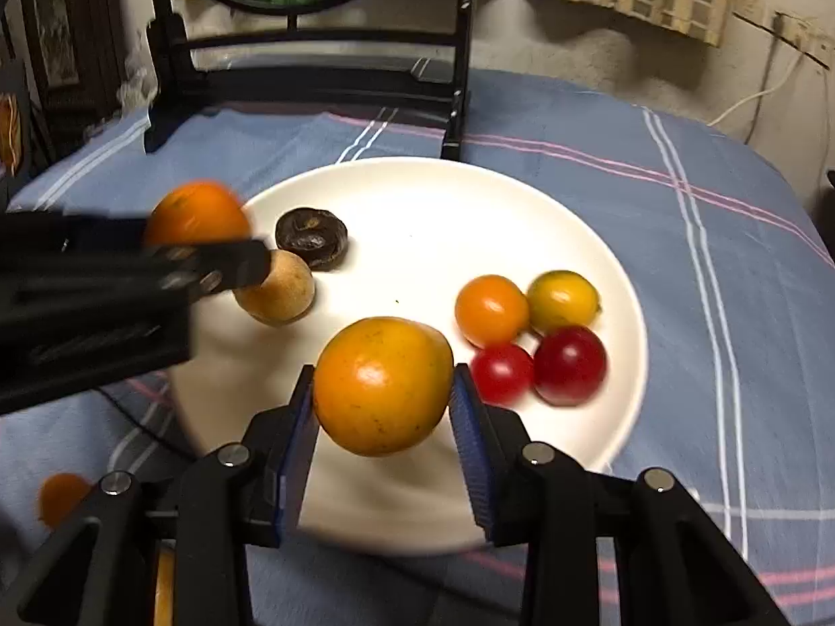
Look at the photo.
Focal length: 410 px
Q: If you stood facing the lens, would the tangerine at (199, 213) be on your right compared to the yellow-orange fruit at (384, 384)?
A: yes
Q: Does the yellow-orange fruit at (384, 384) fail to be nearer the camera than the dark wrinkled fruit at (313, 238)?
A: no
Q: To push the tangerine at (199, 213) off the nearer of the photo's left and right edges, which side of it do I poke, left or right?
A: right
Q: Say someone nudges the tan round fruit at (280, 290) straight toward the middle of the picture. Would it slide left or right?
A: right
Q: Adding atmospheric haze in post, where far objects fade toward gray, which of the tangerine at (199, 213) or the tan round fruit at (280, 290) would fade more toward gray?
A: the tan round fruit
Q: If you index the photo as a matrix with rows counted from the top, does the yellow-orange fruit at (384, 384) sit in a later row than the dark wrinkled fruit at (313, 238)?
A: yes
